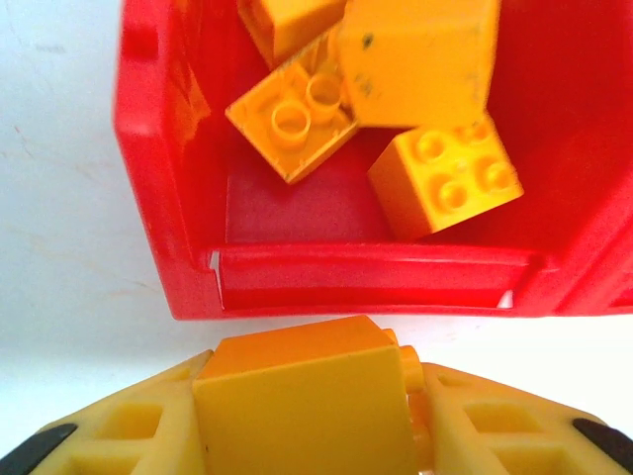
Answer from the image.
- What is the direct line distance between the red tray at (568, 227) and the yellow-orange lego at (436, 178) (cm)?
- around 3.7 centimetres
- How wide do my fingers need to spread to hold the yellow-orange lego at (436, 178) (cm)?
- around 3.0 centimetres
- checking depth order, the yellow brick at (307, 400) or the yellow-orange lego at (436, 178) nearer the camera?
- the yellow brick
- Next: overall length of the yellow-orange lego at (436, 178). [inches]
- around 1.8 inches
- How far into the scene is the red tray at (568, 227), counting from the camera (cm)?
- around 10.4 centimetres
